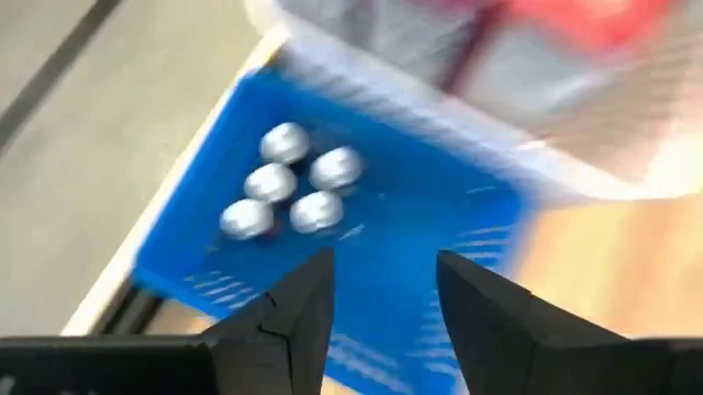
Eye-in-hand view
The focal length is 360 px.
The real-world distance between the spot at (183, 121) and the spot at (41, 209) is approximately 497 millimetres.
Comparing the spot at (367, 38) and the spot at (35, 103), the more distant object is the spot at (35, 103).
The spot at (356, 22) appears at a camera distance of 139 millimetres.
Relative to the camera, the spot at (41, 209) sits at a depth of 1065 millimetres.
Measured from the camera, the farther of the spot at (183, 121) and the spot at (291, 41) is the spot at (183, 121).
